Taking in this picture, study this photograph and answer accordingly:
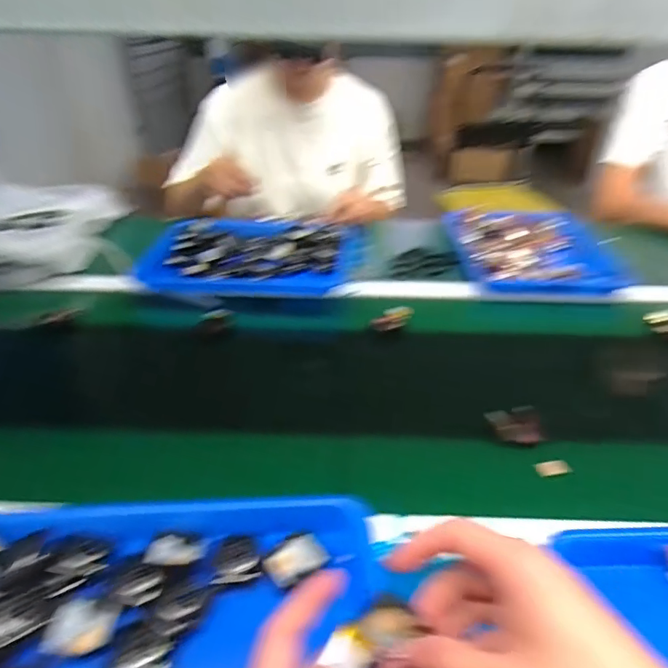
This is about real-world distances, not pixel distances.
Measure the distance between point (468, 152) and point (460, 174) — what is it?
117 mm

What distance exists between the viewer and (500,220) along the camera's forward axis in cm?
93.2

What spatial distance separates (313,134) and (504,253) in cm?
46.8

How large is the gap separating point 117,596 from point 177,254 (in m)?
0.55

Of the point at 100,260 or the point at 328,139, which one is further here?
the point at 328,139

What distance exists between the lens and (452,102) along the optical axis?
256.4cm

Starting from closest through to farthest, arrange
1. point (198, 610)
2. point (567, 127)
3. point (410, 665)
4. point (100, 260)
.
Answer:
point (410, 665) → point (198, 610) → point (100, 260) → point (567, 127)

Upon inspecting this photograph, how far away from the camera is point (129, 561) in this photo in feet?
1.23

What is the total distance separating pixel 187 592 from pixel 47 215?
27.50 inches

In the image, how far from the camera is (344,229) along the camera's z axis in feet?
2.86

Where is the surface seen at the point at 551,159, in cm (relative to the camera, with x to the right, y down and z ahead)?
(114.0, -91.4, 251.1)

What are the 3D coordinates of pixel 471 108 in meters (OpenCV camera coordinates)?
(0.737, -1.208, 2.559)

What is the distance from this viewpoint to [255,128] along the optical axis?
3.213 ft

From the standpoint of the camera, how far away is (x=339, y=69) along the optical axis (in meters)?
0.96

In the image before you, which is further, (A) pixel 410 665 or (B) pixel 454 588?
(B) pixel 454 588

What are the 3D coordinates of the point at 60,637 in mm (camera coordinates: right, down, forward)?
(-191, 211, 334)

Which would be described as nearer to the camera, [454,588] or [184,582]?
[454,588]

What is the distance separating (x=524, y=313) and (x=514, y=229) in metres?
0.26

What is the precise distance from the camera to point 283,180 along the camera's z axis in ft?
3.35

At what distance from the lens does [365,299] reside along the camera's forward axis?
0.73 meters

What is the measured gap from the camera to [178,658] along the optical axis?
0.33m

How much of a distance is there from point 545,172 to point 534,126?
11.52 inches

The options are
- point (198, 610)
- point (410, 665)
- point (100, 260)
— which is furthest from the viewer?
point (100, 260)
